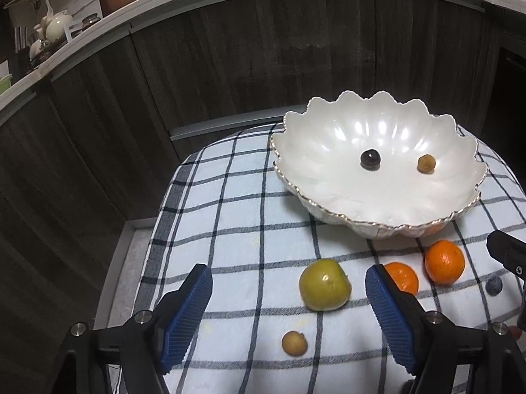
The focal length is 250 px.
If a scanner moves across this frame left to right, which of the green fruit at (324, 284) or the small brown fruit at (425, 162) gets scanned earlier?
the green fruit
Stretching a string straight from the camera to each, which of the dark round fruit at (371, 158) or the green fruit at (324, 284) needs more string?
the dark round fruit
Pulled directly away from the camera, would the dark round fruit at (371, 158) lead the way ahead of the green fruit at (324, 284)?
yes
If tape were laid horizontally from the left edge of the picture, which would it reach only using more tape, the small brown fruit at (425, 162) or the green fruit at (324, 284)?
the small brown fruit
